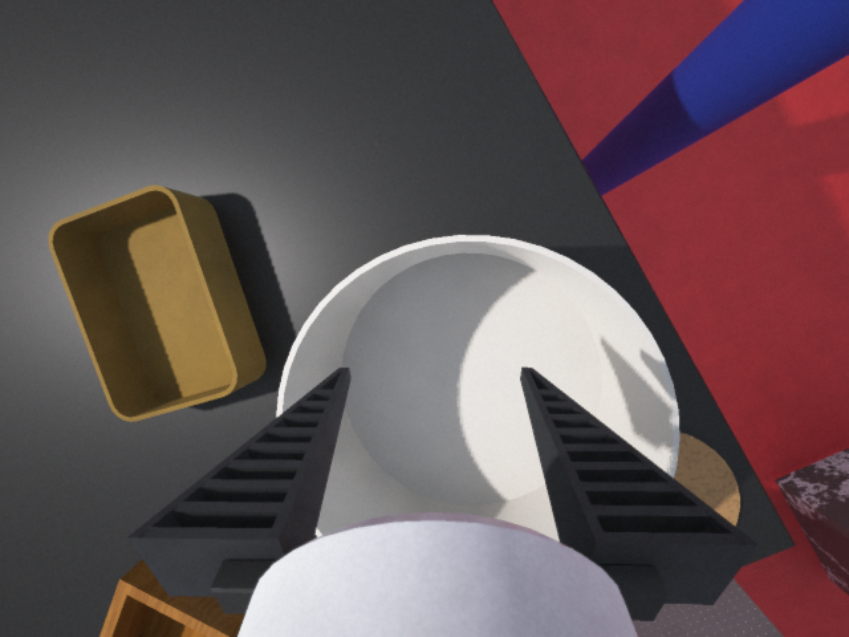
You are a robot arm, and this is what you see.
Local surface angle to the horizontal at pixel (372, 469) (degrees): 88
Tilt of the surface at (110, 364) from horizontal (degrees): 90
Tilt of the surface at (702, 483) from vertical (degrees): 90
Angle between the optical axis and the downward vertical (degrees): 9
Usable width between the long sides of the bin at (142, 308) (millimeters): 92
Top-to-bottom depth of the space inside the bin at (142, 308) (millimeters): 33
